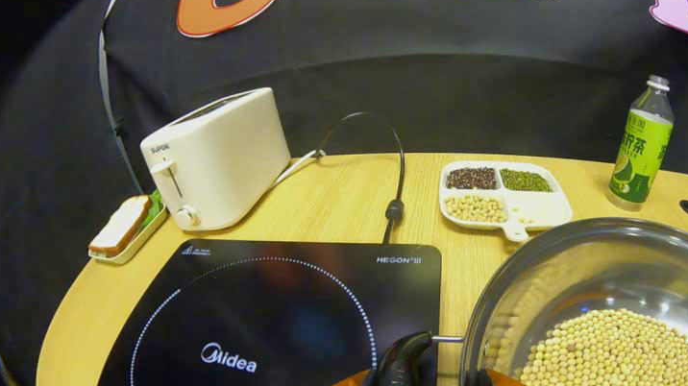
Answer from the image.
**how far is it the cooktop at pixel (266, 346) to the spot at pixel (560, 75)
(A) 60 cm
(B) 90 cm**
A

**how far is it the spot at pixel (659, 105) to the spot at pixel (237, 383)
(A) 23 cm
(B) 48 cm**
B

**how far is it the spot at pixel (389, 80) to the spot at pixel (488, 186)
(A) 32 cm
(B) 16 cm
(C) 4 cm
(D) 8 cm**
A

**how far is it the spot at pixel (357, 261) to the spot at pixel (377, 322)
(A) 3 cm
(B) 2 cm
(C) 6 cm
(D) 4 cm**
C

